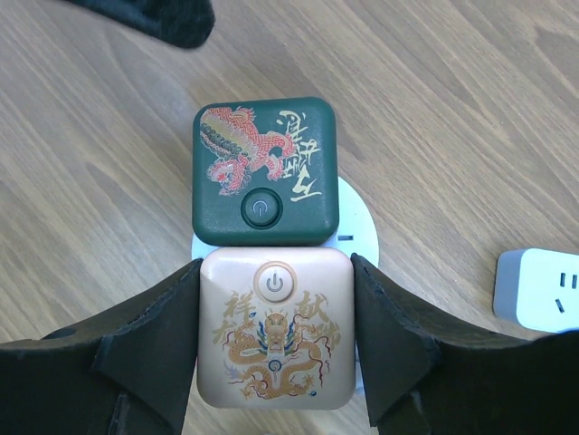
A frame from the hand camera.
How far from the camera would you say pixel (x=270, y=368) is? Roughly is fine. 0.12m
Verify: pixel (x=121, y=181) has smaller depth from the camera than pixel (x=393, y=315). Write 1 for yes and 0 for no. 0
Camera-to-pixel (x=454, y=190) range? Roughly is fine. 0.23m
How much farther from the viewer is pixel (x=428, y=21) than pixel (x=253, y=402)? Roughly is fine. 0.12m
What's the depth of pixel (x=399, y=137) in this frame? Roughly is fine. 0.23m
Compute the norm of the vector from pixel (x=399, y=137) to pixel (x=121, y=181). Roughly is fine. 0.18m
